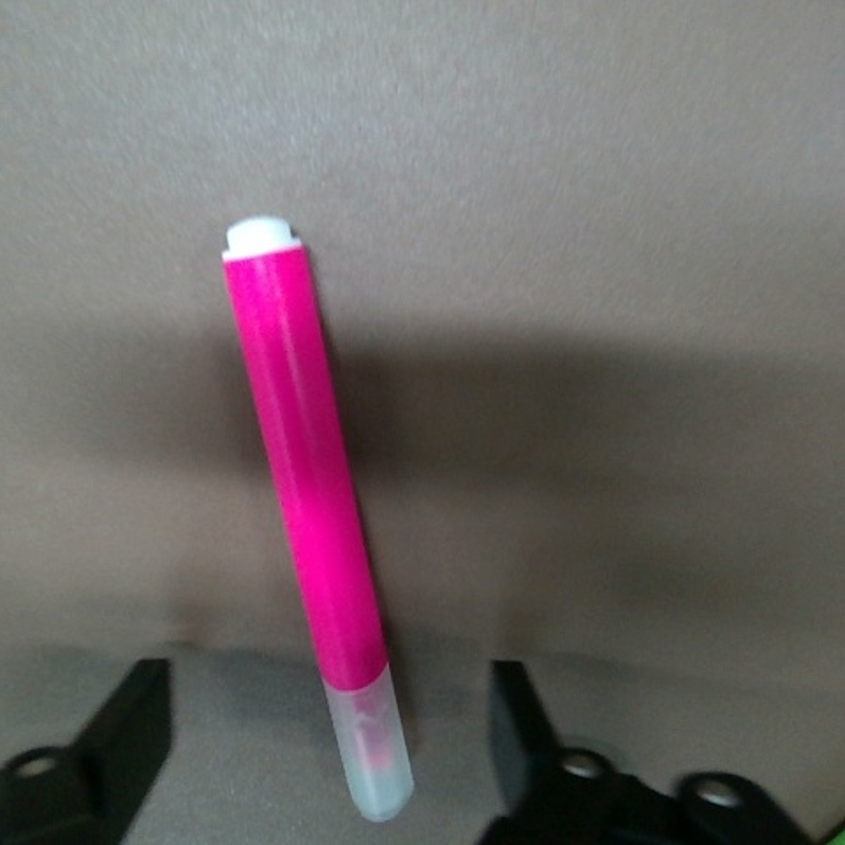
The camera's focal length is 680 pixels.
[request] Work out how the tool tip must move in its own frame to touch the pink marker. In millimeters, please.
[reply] left 3 millimetres, up 52 millimetres, back 24 millimetres
